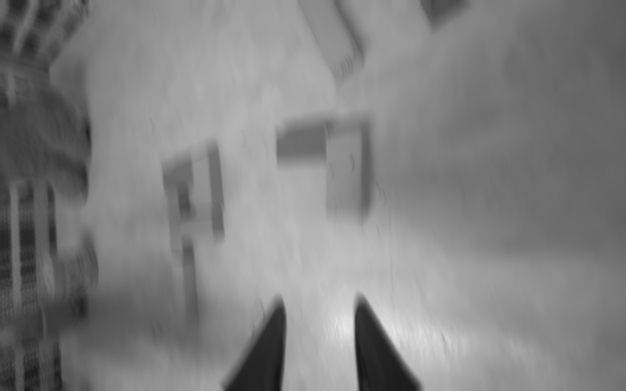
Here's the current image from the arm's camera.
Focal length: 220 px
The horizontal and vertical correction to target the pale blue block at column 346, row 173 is two centimetres right and three centimetres up.
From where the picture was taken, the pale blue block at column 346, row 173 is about sixteen centimetres away.
